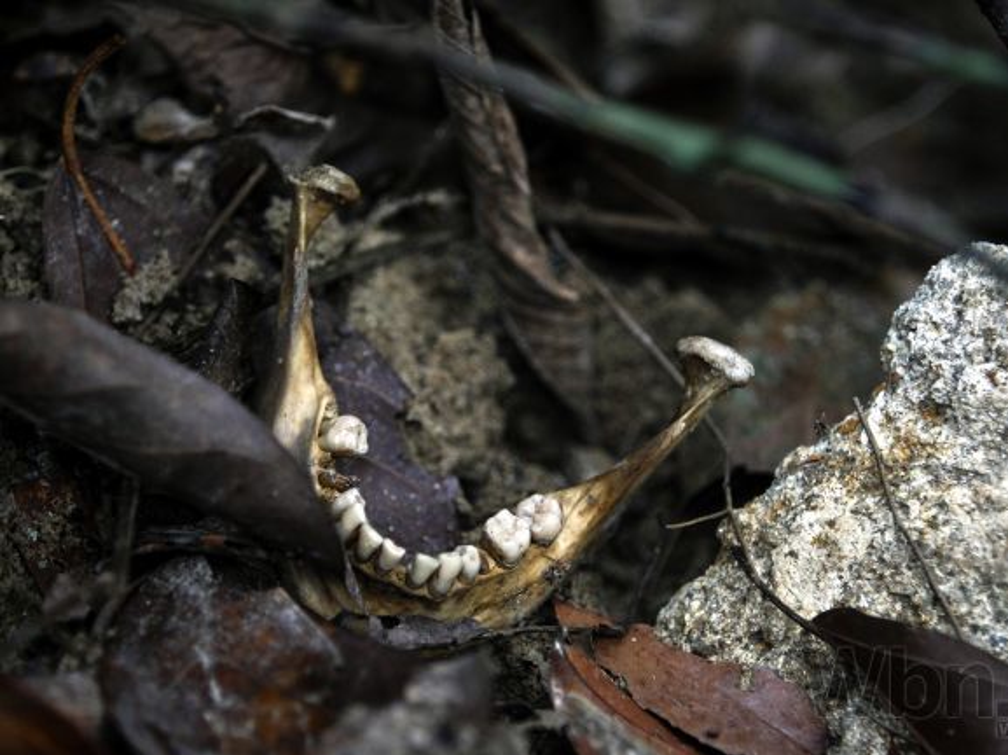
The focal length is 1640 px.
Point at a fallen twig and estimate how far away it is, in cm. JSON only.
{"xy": [74, 151], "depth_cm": 40.2}
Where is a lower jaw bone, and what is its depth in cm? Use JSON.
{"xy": [540, 526], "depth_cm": 36.6}
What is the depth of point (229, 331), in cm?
37.5
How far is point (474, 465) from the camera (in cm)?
42.8
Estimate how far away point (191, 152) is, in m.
0.43
